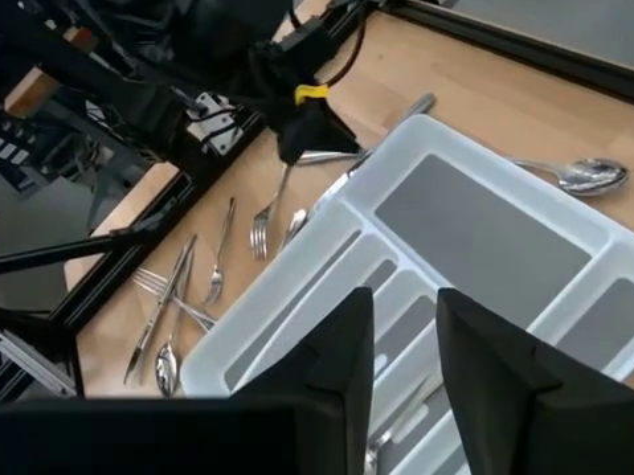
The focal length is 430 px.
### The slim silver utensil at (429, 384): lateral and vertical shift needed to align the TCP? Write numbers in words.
four centimetres right / nineteen centimetres down

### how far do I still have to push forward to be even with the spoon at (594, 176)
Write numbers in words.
twenty-seven centimetres

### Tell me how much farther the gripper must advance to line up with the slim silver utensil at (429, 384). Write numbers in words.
twenty-one centimetres

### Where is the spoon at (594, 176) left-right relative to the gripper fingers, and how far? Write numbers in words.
nineteen centimetres right

